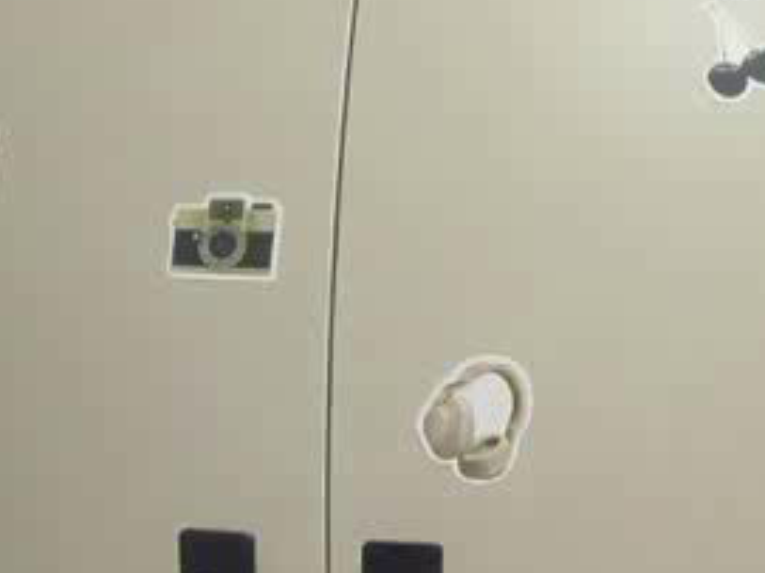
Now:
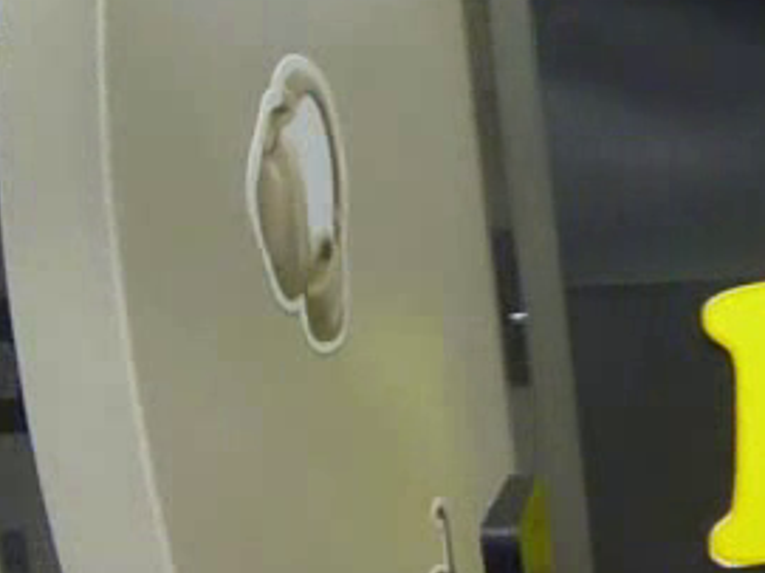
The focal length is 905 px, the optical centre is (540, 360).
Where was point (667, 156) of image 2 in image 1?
out of view
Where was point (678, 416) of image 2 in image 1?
out of view
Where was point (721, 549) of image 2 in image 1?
out of view
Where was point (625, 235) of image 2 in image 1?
out of view
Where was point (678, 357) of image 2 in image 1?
out of view
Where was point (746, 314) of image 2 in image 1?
out of view
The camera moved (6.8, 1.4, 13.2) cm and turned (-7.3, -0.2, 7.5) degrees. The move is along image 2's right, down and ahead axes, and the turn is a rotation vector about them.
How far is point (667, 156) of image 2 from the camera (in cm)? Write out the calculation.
Same point in image 1: out of view, so can't triangulate
Depth by eye ≈ 80.3 cm
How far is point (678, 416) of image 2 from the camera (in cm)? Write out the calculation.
Same point in image 1: out of view, so can't triangulate
Depth by eye ≈ 81.6 cm
